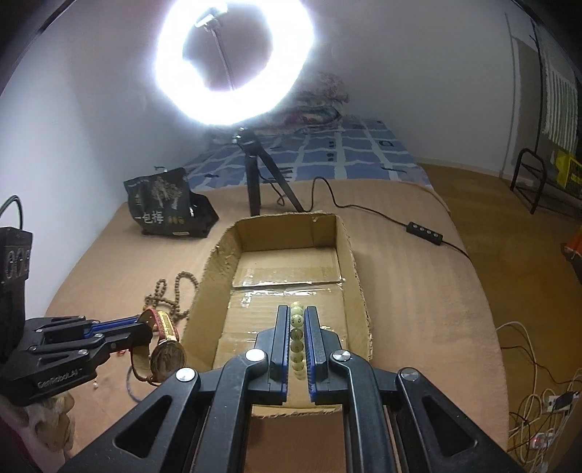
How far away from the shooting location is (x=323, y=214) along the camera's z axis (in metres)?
0.324

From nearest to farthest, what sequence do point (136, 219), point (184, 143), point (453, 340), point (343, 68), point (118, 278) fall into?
point (453, 340)
point (118, 278)
point (136, 219)
point (184, 143)
point (343, 68)

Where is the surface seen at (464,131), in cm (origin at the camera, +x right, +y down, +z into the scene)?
(128.9, -91.0, 111.8)

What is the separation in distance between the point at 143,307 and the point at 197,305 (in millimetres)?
164

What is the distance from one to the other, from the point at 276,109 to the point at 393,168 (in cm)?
67.7

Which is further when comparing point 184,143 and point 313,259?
point 184,143

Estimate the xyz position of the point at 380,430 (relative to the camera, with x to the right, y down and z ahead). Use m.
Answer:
(0.022, 0.045, 0.040)

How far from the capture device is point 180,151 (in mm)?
921

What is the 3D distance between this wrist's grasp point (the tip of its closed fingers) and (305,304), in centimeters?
15.5

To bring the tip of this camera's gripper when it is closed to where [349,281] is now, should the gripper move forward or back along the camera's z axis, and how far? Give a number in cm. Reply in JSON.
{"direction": "forward", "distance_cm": 12.8}

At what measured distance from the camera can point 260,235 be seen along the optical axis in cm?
35.2

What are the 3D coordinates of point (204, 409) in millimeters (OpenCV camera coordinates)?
(-29, 52, 57)

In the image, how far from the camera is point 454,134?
46.00 inches

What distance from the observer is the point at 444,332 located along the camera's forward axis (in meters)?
0.222

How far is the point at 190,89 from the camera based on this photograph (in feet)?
0.893

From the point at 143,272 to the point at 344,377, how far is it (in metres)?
0.448

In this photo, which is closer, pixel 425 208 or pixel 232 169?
pixel 425 208

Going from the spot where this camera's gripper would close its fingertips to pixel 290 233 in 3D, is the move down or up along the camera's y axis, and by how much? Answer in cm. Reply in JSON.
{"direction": "up", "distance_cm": 6.7}

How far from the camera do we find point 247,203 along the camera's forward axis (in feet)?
1.682

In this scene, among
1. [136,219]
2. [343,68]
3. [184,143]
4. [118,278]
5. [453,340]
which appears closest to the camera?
[453,340]

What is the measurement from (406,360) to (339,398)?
19.8 centimetres

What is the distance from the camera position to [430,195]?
45.3 cm

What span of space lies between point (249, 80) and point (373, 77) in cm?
133.9

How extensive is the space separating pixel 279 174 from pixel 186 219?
204mm

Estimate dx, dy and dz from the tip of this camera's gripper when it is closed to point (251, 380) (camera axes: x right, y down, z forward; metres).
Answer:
(-0.015, 0.007, -0.062)

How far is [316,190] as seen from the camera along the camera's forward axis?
512 millimetres

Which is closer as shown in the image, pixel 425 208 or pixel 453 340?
pixel 453 340
